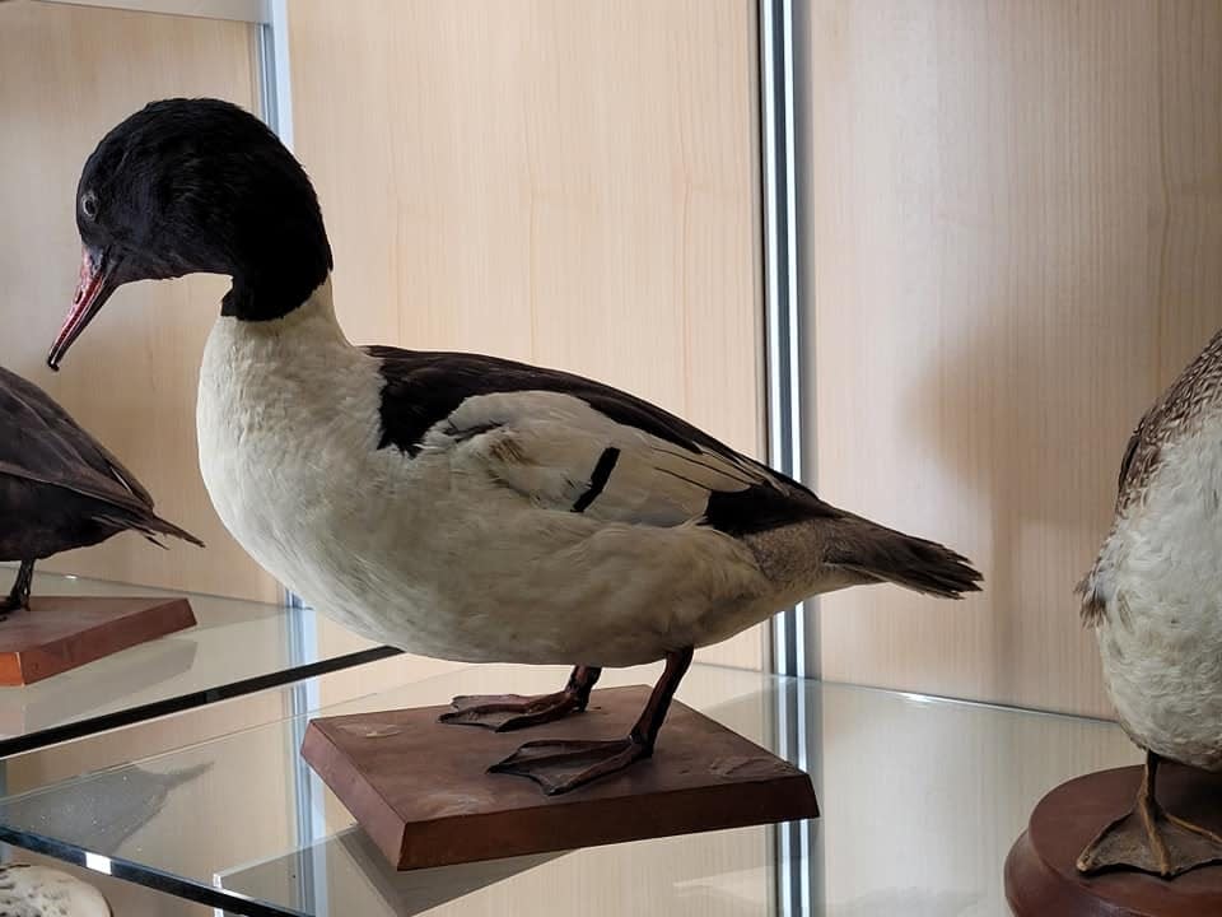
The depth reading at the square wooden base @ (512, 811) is 1.22 m.
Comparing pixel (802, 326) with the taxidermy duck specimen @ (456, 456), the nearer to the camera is the taxidermy duck specimen @ (456, 456).
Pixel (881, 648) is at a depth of 1.54 m.
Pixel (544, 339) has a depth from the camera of 1.70 m.
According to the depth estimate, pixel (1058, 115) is 1.41 m from the camera.
